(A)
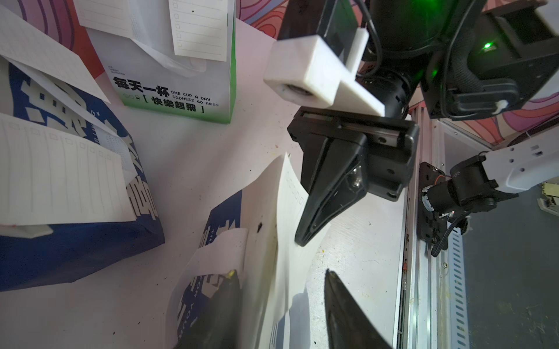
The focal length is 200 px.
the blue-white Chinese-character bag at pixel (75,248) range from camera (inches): 6.8
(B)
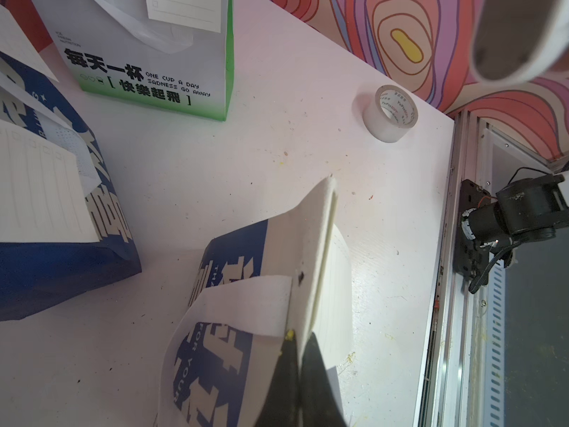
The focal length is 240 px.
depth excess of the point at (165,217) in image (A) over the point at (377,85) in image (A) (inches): 6.0
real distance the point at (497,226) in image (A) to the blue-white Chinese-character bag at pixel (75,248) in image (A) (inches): 31.7
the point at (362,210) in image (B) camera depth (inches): 16.3
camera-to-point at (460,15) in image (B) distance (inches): 17.5
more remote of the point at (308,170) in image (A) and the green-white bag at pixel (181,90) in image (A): green-white bag at pixel (181,90) in image (A)
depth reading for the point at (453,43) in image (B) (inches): 19.1
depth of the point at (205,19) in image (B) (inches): 10.2
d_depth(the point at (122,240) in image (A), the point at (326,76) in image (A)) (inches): 4.3
